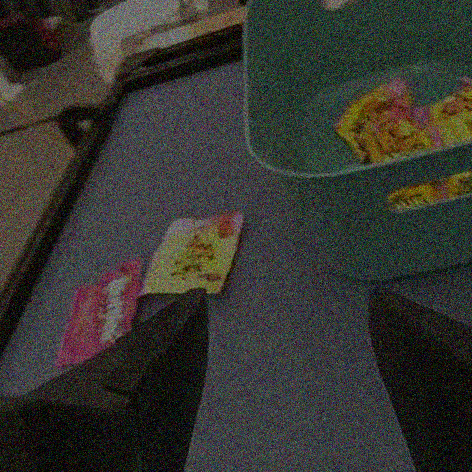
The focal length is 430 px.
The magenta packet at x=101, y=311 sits 0.350 m from the camera.
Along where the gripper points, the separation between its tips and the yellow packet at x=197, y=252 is 0.226 m.
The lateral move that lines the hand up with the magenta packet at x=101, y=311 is 0.138 m left.
